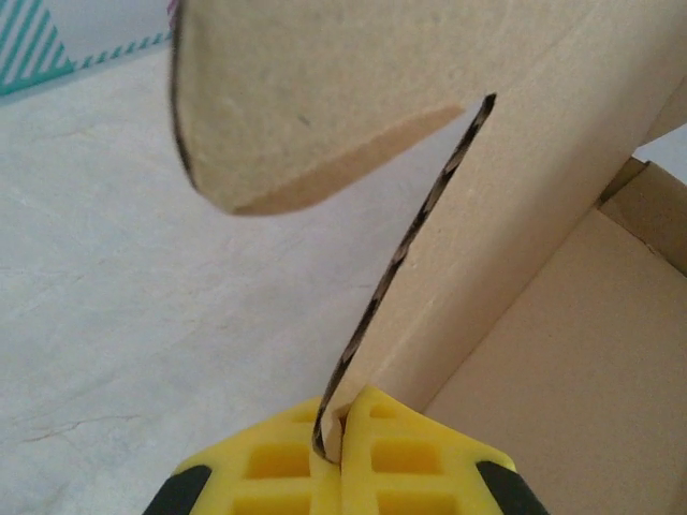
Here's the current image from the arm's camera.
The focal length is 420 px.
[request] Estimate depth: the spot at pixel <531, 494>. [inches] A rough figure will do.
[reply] 2
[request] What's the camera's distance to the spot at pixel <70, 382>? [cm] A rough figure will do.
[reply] 21
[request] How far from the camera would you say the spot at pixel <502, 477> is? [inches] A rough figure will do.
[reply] 2
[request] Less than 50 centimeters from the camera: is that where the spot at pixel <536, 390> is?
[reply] yes
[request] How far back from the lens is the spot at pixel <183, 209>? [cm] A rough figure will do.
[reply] 27
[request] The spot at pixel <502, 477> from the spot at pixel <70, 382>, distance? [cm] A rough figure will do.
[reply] 23
